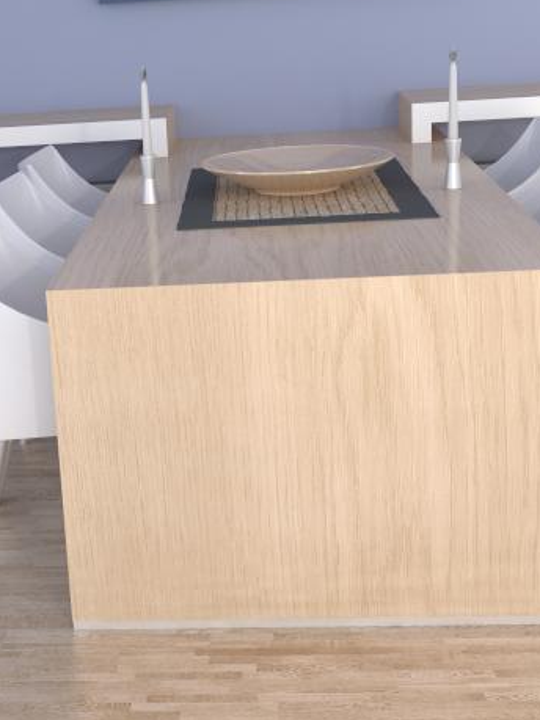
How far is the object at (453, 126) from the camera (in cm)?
344.0
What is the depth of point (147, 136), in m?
3.514
